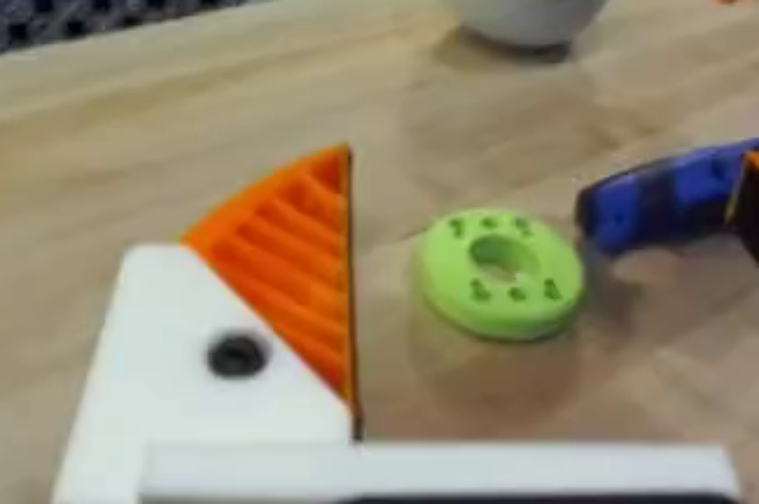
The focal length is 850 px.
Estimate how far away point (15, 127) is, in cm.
56.1
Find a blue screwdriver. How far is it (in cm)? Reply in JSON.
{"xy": [657, 201], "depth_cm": 50.2}
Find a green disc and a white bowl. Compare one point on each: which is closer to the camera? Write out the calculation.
Green disc: pixel (500, 281), depth ≈ 47.5 cm
White bowl: pixel (521, 15), depth ≈ 66.6 cm
Depths: 47.5 < 66.6
Answer: green disc
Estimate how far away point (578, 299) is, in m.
0.45
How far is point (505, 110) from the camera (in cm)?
63.6
